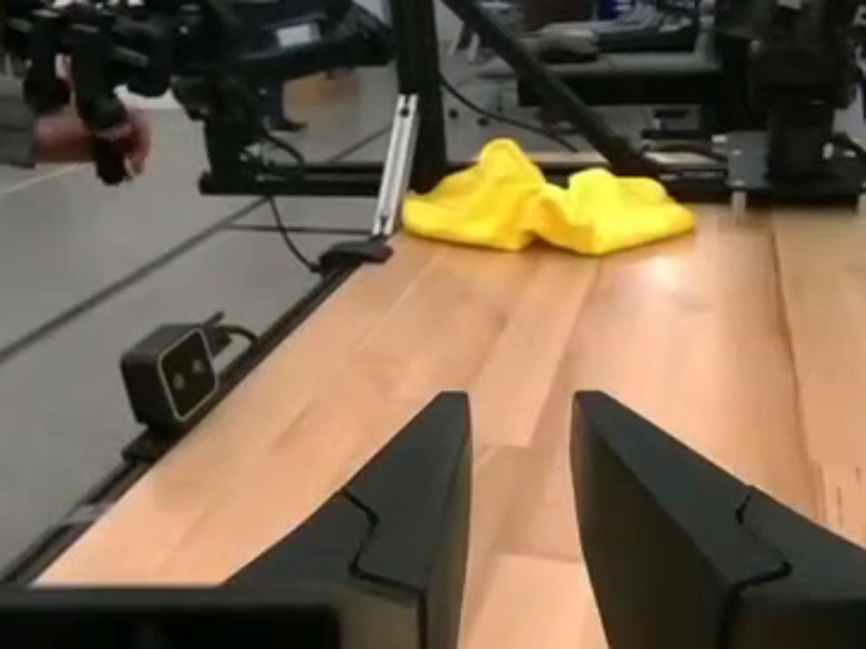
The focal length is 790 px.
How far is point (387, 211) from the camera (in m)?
0.749
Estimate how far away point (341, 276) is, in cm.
65.6
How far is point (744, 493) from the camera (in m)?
0.075
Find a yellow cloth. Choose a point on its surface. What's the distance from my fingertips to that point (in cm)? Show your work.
Where the fingertips would meet: pixel (534, 421), depth ≈ 10.9 cm
Yellow cloth: pixel (498, 208), depth ≈ 68.6 cm
Forward = object depth - fingertip depth = 68.6 - 10.9 = 57.7 cm
Right of the fingertips ≈ 2.4 cm
Down from the fingertips ≈ -8.8 cm
Distance = sqrt(forward^2 + right^2 + down^2) = sqrt(57.7^2 + 2.4^2 + (-8.8)^2) = 58.4 cm
